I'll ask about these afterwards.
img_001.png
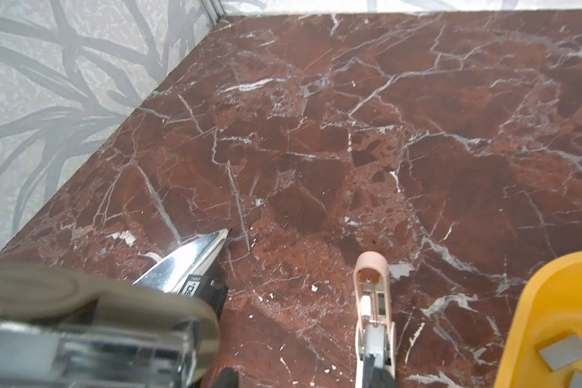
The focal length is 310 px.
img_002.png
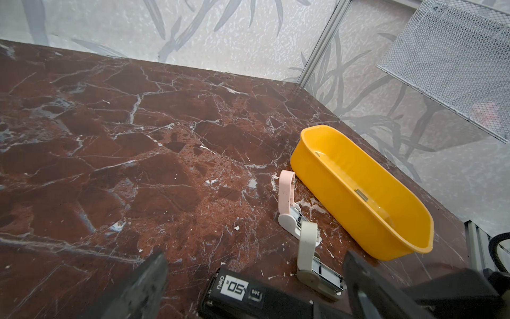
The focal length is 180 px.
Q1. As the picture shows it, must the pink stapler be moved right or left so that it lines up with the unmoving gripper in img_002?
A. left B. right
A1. A

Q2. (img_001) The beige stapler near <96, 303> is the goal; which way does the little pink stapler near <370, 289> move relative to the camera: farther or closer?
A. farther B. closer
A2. B

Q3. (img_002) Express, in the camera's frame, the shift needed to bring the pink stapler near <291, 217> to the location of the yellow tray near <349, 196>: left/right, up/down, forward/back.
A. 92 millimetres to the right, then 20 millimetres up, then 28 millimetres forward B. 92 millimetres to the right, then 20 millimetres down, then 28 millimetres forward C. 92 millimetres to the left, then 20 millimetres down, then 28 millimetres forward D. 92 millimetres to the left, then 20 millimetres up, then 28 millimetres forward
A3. A

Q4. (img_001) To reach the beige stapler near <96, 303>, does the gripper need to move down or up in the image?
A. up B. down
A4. A

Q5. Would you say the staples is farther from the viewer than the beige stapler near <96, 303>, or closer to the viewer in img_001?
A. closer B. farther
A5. B

